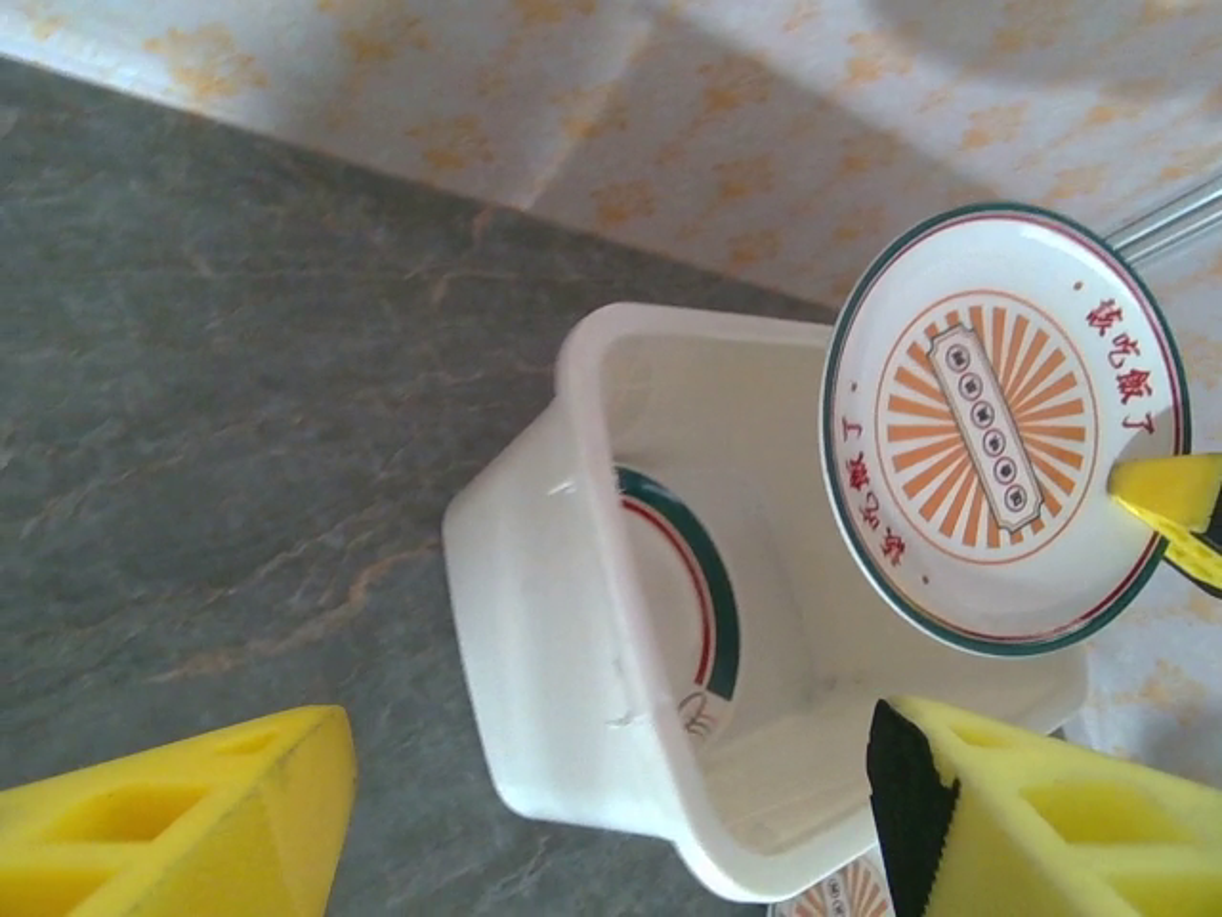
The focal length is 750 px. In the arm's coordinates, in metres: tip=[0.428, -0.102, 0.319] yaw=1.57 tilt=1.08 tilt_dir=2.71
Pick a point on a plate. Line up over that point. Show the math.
Plate: at (1003, 362)
Where the gripper would land: (179, 816)
Error right in the image ≈ 0.229 m
Error up in the image ≈ 0.168 m
Image right, in the arm's axes = (cos(yaw), sin(yaw)) = (cos(1.57), sin(1.57)) = (0.001, 1.000)
Image up, in the arm's axes = (-sin(yaw), cos(yaw)) = (-1.000, 0.001)
Move = error right · image right + error up · image up = 0.229 · (0.001, 1.000) + 0.168 · (-1.000, 0.001) = (-0.168, 0.229) m
Target = tip + move = (0.428, -0.102) + (-0.168, 0.229) = (0.260, 0.127) m
Length of the move = √((-0.168)² + 0.229²) = 0.284 m
Already lined up (within 0.02 m)? 0.284 ≥ 0.02, so no
